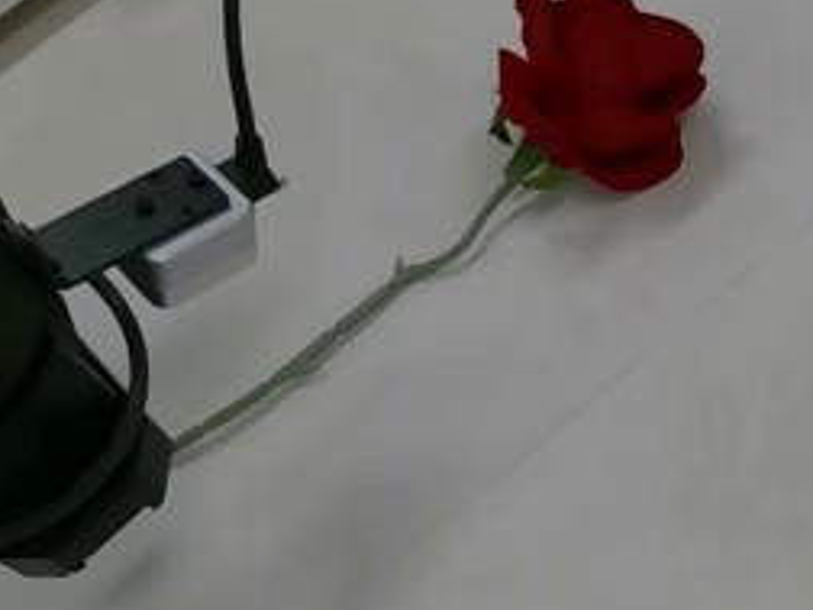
> Width across the rose near <604, 85>, please. [mm] Leave out the unit.
79
